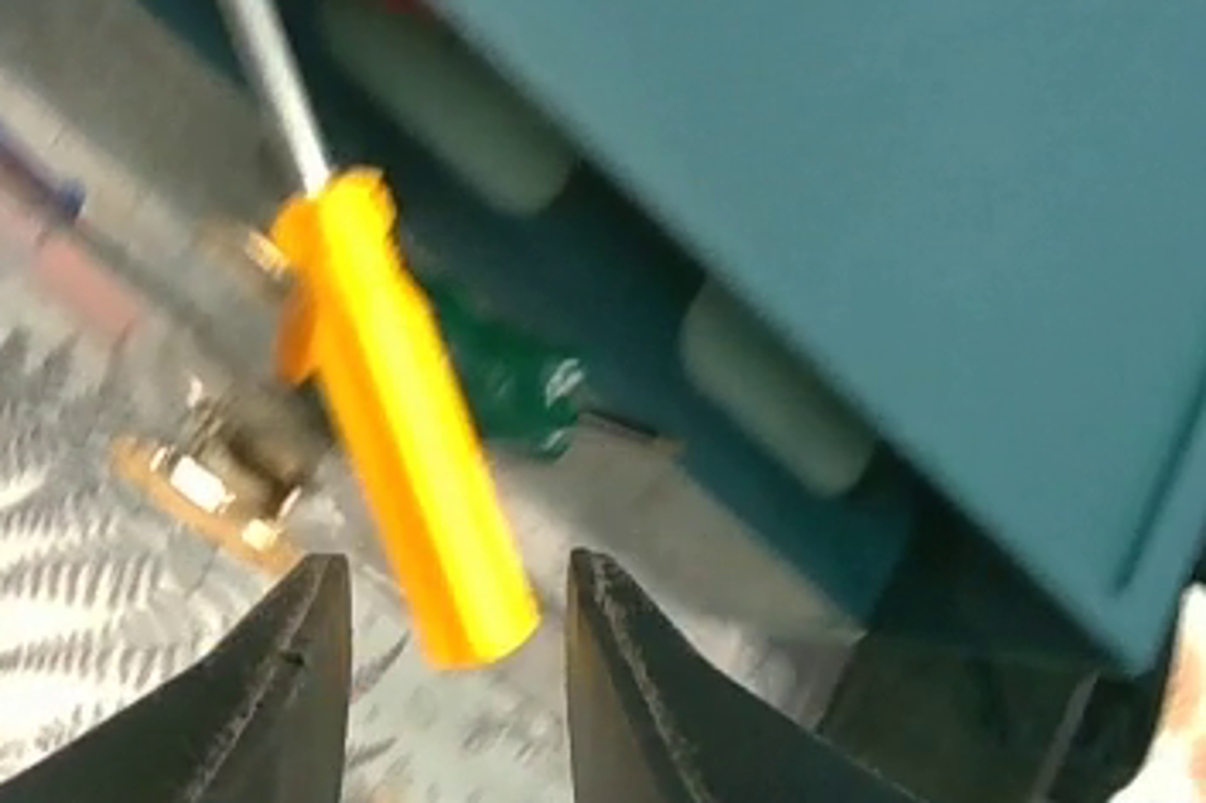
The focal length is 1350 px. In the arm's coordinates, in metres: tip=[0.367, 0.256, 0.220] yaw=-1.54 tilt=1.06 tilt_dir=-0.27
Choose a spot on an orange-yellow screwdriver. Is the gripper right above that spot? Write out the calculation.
Orange-yellow screwdriver: pixel (404, 435)
Where the gripper would land: (80, 569)
Gap right in the picture ≈ 0.006 m
Gap up in the picture ≈ 0.019 m
Picture right, in the arm's axes = (cos(yaw), sin(yaw)) = (cos(-1.54), sin(-1.54)) = (0.031, -1.000)
Picture up, in the arm's axes = (-sin(yaw), cos(yaw)) = (1.000, 0.031)
Move = gap right × picture right + gap up × picture up = 0.006 × (0.031, -1.000) + 0.019 × (1.000, 0.031) = (0.019, -0.005) m
New position = tip + move = (0.367, 0.256) + (0.019, -0.005) = (0.386, 0.251) m
Distance to move = √(0.019² + (-0.005)²) = 0.01965 m
Lined up (within 0.02 m)? 0.01965 < 0.02, so yes
